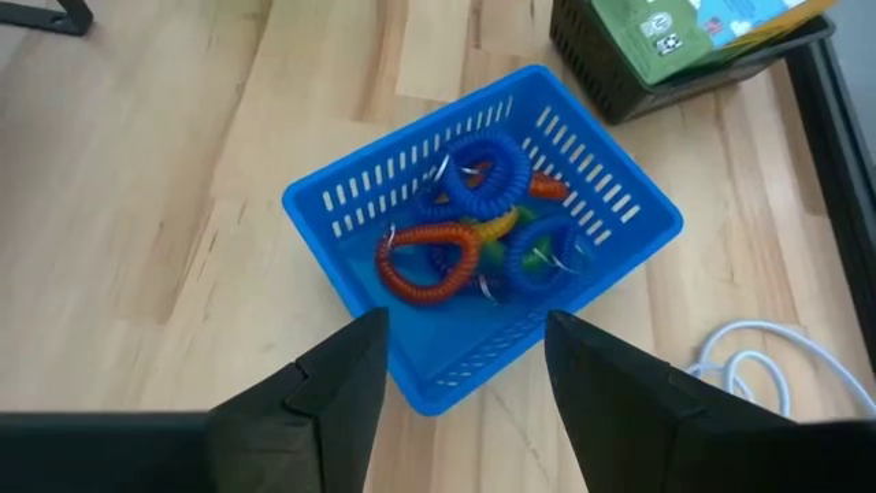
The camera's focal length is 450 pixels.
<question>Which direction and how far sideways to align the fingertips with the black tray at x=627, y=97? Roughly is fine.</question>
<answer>0.10 meters to the right</answer>
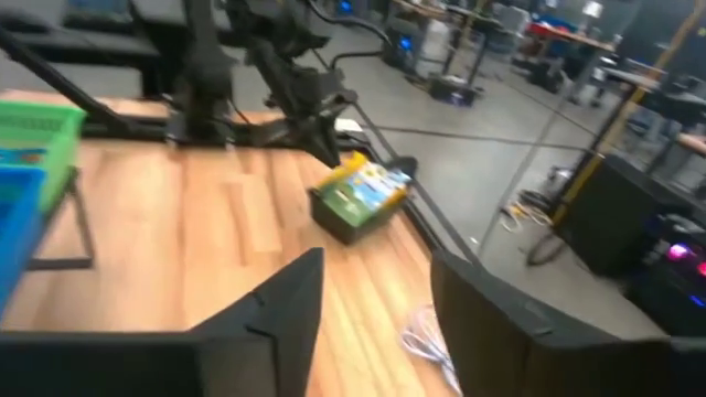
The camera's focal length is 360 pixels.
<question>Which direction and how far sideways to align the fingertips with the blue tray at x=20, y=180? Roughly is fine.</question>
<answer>0.25 meters to the left</answer>
